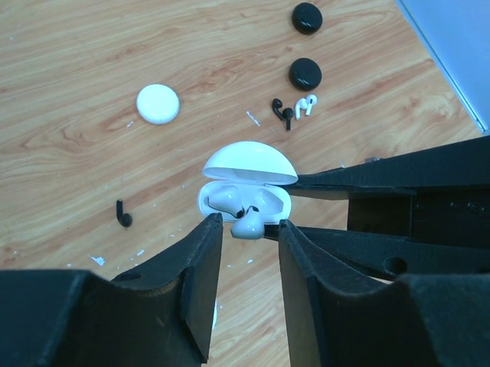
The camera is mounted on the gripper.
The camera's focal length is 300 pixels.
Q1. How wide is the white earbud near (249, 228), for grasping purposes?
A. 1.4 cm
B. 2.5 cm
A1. A

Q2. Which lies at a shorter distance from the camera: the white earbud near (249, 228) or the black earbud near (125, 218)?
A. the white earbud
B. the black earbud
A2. A

